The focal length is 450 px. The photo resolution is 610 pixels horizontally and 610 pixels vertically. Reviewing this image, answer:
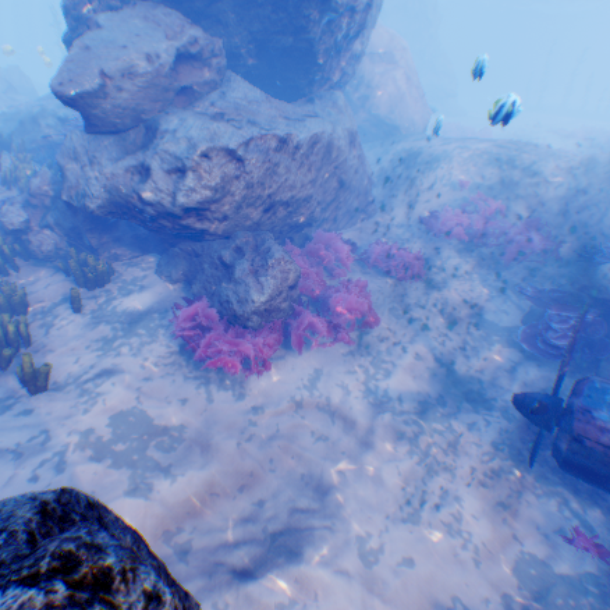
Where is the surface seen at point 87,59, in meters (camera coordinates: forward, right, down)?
(7.62, -4.06, -4.57)

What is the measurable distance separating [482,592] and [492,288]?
723cm

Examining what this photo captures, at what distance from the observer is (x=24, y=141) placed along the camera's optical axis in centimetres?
1243

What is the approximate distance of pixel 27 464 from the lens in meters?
5.42

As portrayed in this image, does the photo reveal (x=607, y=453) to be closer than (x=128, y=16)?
Yes

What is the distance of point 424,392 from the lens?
321 inches

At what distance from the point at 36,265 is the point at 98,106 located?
3954 mm

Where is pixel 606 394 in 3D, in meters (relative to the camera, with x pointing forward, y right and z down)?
(6.27, 3.89, 1.13)

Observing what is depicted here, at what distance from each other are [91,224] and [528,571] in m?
9.20

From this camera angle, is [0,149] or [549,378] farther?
[0,149]

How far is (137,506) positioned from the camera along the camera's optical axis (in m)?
5.20

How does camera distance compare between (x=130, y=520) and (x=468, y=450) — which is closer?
(x=130, y=520)

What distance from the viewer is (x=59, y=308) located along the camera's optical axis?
850 centimetres

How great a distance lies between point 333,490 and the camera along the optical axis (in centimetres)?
622

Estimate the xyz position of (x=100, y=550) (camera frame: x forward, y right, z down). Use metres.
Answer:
(1.04, -0.47, 0.56)

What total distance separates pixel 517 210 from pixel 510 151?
13.4 ft

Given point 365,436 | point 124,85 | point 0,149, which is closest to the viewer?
point 365,436

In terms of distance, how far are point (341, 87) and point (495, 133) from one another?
24.4m

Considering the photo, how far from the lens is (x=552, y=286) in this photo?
36.4 ft

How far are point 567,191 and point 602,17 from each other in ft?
296

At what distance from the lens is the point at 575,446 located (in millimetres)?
6303

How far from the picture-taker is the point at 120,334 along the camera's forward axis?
26.1 feet

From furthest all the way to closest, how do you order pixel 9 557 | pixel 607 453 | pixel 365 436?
pixel 365 436, pixel 607 453, pixel 9 557
